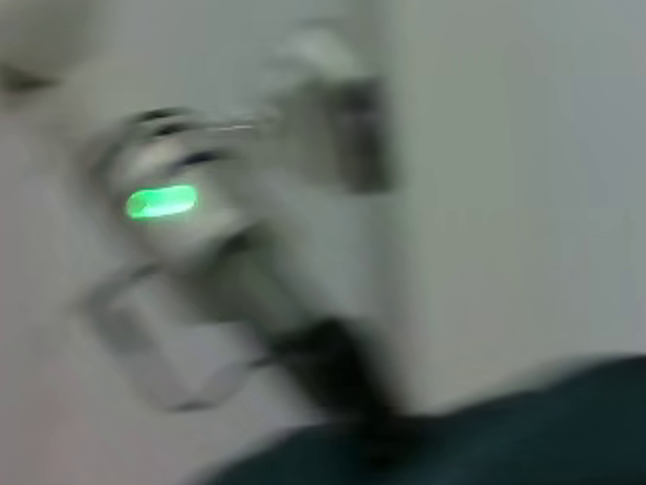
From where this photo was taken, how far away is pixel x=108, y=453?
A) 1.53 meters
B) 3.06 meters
A) 1.53 meters

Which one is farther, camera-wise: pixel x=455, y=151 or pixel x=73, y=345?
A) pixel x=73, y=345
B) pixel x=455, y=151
A) pixel x=73, y=345

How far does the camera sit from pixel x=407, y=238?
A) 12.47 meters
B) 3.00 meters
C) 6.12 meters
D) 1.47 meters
D) 1.47 meters

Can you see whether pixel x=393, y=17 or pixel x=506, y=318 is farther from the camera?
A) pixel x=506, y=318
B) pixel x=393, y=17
B) pixel x=393, y=17

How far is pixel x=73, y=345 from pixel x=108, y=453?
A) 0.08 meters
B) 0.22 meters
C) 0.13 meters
C) 0.13 meters

